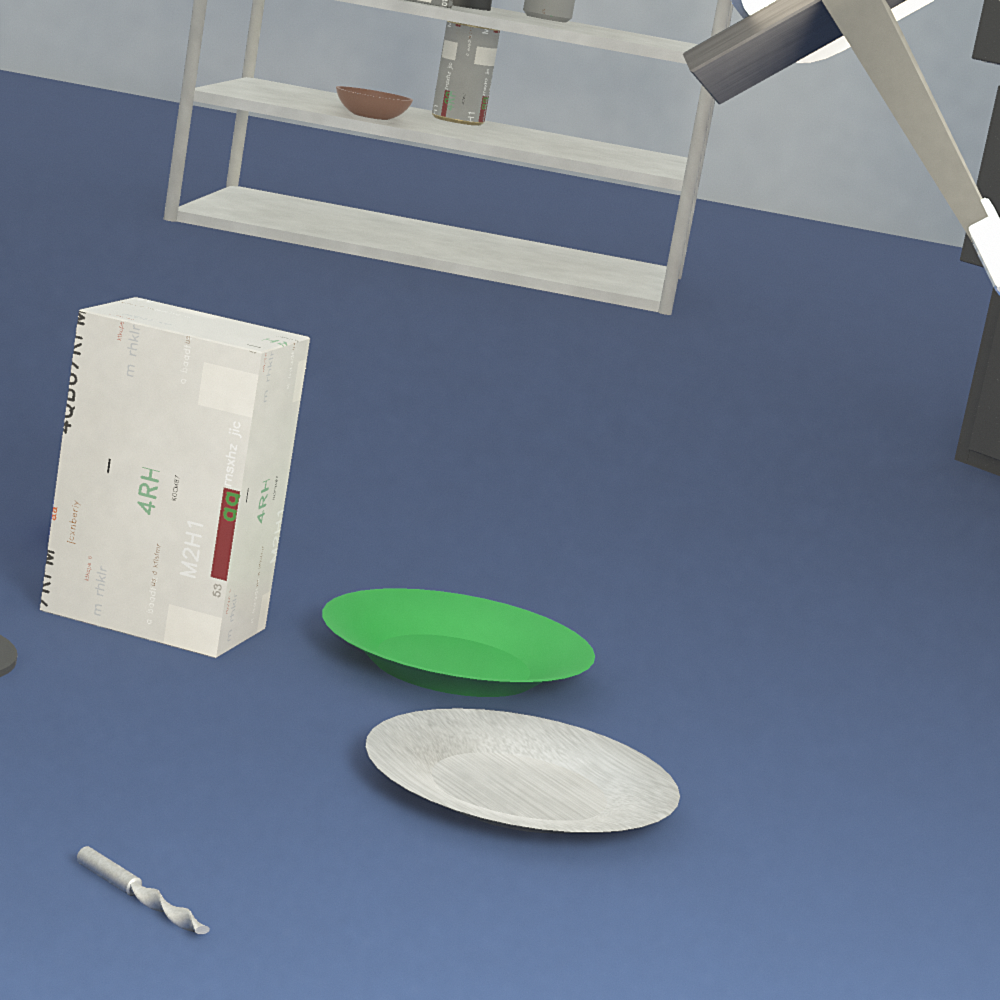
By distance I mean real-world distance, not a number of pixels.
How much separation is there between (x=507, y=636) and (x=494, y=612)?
0.072 ft

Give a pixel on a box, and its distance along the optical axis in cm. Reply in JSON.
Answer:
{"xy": [173, 474], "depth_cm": 121.0}

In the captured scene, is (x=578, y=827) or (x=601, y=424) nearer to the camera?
(x=578, y=827)

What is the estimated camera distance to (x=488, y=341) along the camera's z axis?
2.28m

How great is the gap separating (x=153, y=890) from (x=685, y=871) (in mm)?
257

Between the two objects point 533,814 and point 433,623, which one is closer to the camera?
point 533,814

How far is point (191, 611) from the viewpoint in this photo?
4.006 ft

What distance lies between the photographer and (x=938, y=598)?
5.275 ft

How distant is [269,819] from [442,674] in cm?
19.7

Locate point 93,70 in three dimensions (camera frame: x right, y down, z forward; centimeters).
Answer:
(-71.0, -75.0, 406.1)

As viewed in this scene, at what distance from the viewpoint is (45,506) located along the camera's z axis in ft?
4.75

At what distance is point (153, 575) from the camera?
1.22 meters

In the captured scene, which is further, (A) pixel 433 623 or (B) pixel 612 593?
(B) pixel 612 593

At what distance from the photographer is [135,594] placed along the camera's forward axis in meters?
1.23

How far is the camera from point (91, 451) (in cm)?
122.1

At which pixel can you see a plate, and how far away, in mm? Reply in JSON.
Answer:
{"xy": [457, 641], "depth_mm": 1310}

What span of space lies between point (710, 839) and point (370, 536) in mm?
475

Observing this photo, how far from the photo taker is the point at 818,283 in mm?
3161

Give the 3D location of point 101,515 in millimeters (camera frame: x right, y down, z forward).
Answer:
(-210, 8, 1226)
